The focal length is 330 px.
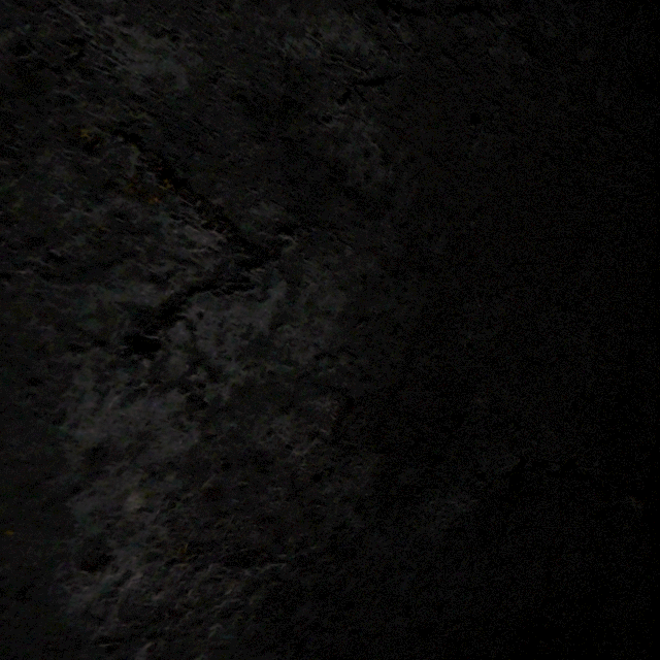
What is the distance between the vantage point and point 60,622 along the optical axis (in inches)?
31.6

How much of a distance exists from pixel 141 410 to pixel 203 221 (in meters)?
0.56

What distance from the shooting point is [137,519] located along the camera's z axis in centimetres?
87

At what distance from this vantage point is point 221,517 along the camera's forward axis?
0.95 m

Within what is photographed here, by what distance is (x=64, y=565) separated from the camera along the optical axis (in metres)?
0.81

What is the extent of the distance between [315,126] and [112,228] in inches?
28.0

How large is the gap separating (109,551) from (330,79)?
1.57 m

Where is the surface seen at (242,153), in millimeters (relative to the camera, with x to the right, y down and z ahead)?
(-269, -546, 1020)

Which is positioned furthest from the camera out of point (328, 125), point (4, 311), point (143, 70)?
point (328, 125)

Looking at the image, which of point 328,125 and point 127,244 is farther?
point 328,125

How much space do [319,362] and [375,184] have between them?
2.21ft

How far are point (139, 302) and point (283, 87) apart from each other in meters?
0.83

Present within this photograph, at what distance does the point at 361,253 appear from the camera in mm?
1155

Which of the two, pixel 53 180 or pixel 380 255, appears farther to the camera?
pixel 380 255

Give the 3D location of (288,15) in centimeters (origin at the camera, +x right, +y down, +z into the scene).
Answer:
(-14, -104, 110)

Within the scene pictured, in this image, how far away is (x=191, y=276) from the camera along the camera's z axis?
0.95 metres

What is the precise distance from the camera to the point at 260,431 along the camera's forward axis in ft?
3.28

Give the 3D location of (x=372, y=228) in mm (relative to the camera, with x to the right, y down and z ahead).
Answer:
(153, -362, 1177)

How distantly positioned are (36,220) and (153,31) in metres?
0.63

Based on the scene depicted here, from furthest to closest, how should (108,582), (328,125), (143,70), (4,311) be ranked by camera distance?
(328,125), (143,70), (108,582), (4,311)

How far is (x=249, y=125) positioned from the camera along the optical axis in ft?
3.38

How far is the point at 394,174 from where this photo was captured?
4.01ft

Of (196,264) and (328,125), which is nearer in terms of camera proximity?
(196,264)
